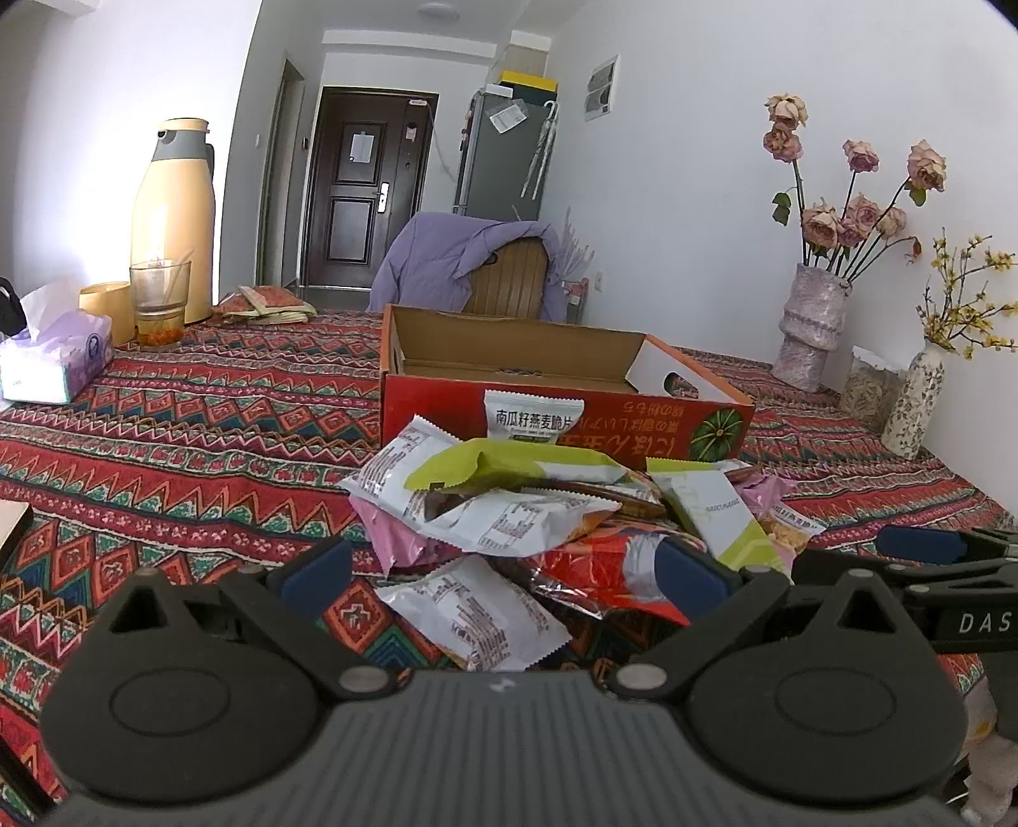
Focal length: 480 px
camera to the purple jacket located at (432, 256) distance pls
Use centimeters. 126.3
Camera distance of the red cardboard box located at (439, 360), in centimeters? 54.5
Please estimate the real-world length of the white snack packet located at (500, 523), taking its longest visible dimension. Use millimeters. 82
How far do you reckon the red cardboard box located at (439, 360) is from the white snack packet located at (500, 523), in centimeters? 36.5
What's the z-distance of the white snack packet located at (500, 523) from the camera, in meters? 0.207
